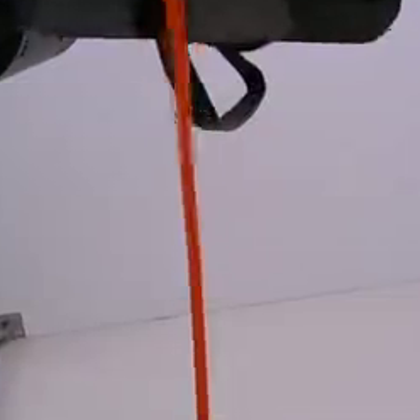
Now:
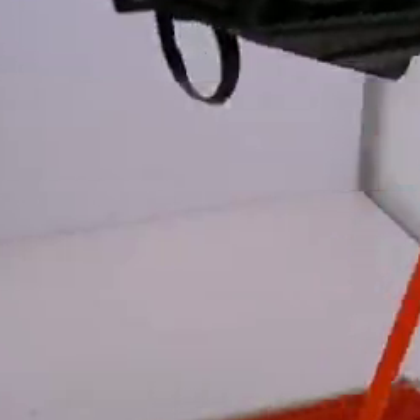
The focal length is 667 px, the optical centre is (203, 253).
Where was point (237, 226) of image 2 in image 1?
[332, 313]
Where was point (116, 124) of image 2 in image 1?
[210, 212]
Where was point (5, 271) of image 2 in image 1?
[99, 358]
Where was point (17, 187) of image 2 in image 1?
[112, 273]
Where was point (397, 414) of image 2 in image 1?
out of view
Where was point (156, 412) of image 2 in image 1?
out of view
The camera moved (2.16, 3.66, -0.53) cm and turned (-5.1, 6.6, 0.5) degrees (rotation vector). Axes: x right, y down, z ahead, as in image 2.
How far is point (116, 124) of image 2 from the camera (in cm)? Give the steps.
In image 1: (210, 212)
Lens distortion: small
Corrected for the turn = (210, 212) rotated by (5.1, -6.6, -0.5) degrees = (132, 152)
Disparity in y = 152 - 124 = 28 px
Pixels from centre = 152 - 253 = -101 px
Depth = (focal length · move down - pixels from centre · move ahead) / disparity = (667 · 3.66 - (-101) · (-0.53)) / 28 = (2441.22 - 53.53) / 28 = 2387.69 / 28 = 85.3 cm
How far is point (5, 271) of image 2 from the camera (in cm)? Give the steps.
In image 1: (99, 358)
Lens distortion: small
Corrected for the turn = (99, 358) rotated by (5.1, -6.6, -0.5) degrees = (21, 301)
Disparity in y = 301 - 271 = 30 px
Pixels from centre = 301 - 253 = 48 px
Depth = (focal length · move down - pixels from centre · move ahead) / disparity = (667 · 3.66 - 48 · (-0.53)) / 30 = (2441.22 - (-25.44)) / 30 = 2466.66 / 30 = 82.2 cm
